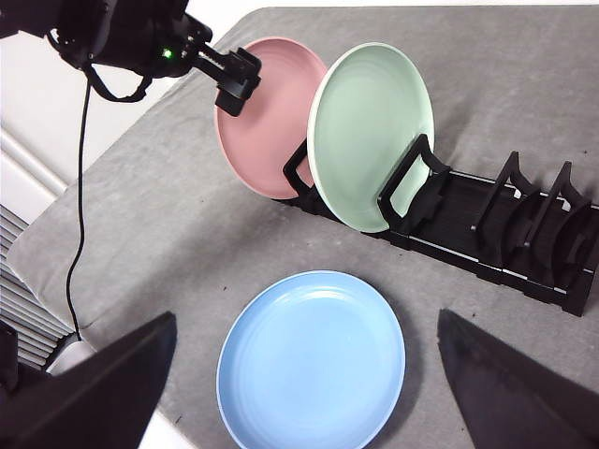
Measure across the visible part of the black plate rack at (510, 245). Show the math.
Physical size ≈ 12.5 cm
Opposite edges: (473, 272), (518, 156)
Size in the image = √((518 - 473)² + (272 - 156)²) = 124 px
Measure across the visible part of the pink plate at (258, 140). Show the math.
Physical size ≈ 18.9 cm
Opposite edges: (248, 186), (282, 38)
Size in the image = √((282 - 248)² + (186 - 38)²) = 152 px
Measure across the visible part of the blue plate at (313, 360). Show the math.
Physical size ≈ 19.1 cm
Opposite edges: (219, 360), (404, 360)
Size in the image = 404 - 219 = 185 px
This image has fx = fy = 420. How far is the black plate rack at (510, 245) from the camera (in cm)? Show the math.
Depth = focal length × physical size / size in the image = 420 × 12.5 / 124 = 42.3 cm
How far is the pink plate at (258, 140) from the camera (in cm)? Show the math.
Depth = focal length × physical size / size in the image = 420 × 18.9 / 152 = 52.2 cm
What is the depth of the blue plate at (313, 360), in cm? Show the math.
Depth = focal length × physical size / size in the image = 420 × 19.1 / 185 = 43.4 cm
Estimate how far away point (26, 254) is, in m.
0.744
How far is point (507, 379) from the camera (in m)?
0.086
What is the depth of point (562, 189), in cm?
41.0
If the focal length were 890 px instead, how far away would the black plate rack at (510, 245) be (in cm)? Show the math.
Depth = focal length × physical size / size in the image = 890 × 12.5 / 124 = 89.7 cm
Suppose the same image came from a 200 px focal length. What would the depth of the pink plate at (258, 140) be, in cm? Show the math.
Depth = focal length × physical size / size in the image = 200 × 18.9 / 152 = 24.9 cm
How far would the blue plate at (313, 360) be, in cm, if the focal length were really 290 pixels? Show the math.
Depth = focal length × physical size / size in the image = 290 × 19.1 / 185 = 29.9 cm
